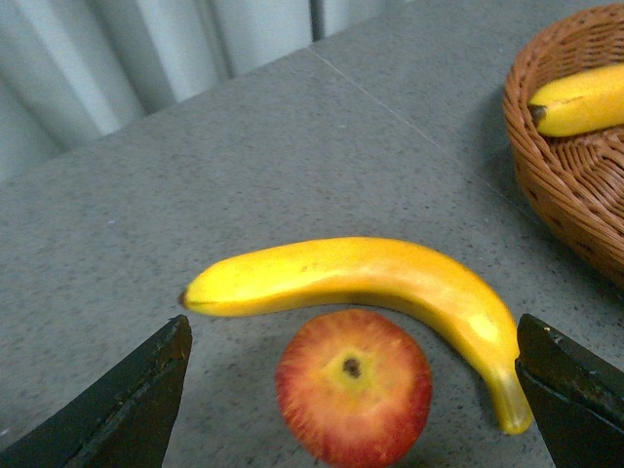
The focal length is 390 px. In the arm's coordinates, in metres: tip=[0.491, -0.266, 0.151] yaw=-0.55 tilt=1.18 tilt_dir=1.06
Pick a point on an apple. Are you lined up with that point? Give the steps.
Apple: at (352, 385)
Where the gripper would land if lowered vertically: (345, 390)
Gap right in the image ≈ 0.003 m
Gap up in the image ≈ 0.003 m
Image right, in the arm's axes = (cos(yaw), sin(yaw)) = (cos(-0.55), sin(-0.55)) = (0.853, -0.523)
Image up, in the arm's axes = (-sin(yaw), cos(yaw)) = (0.523, 0.853)
Move = gap right × image right + gap up × image up = 0.003 × (0.853, -0.523) + 0.003 × (0.523, 0.853) = (0.004, 0.001) m
Goal = tip + move = (0.491, -0.266) + (0.004, 0.001) = (0.495, -0.265) m
Length of the move = √(0.004² + 0.001²) = 0.004 m
Lined up (within 0.02 m)? 0.004 < 0.02, so yes
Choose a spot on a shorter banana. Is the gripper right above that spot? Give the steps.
Shorter banana: at (361, 277)
Where the gripper would land if lowered vertically: (345, 390)
Gap right in the image ≈ 0.011 m
Gap up in the image ≈ 0.066 m
Image right, in the arm's axes = (cos(yaw), sin(yaw)) = (cos(-0.55), sin(-0.55)) = (0.853, -0.523)
Image up, in the arm's axes = (-sin(yaw), cos(yaw)) = (0.523, 0.853)
Move = gap right × image right + gap up × image up = 0.011 × (0.853, -0.523) + 0.066 × (0.523, 0.853) = (0.044, 0.051) m
Goal = tip + move = (0.491, -0.266) + (0.044, 0.051) = (0.535, -0.215) m
Length of the move = √(0.044² + 0.051²) = 0.067 m
Lined up (within 0.02 m)? 0.067 ≥ 0.02, so no
